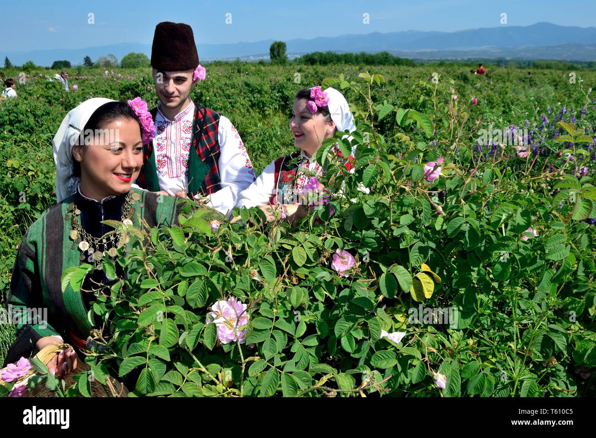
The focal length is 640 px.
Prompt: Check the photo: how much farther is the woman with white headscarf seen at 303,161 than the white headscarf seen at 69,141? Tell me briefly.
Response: Roughly 0.38 metres farther from the camera.

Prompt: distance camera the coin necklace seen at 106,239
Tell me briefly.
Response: It's about 1.79 metres away.

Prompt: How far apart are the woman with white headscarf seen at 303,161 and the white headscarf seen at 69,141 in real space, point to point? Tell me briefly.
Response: That's roughly 0.74 metres.

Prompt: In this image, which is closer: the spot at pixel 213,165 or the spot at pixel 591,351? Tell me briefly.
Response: The spot at pixel 591,351 is closer to the camera.

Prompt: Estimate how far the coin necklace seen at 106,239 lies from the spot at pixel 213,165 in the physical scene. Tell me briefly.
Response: 0.61 metres

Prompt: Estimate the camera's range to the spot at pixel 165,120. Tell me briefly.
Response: 2.31 metres or so.

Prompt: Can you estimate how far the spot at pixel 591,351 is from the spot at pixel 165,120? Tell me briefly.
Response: ~1.59 metres

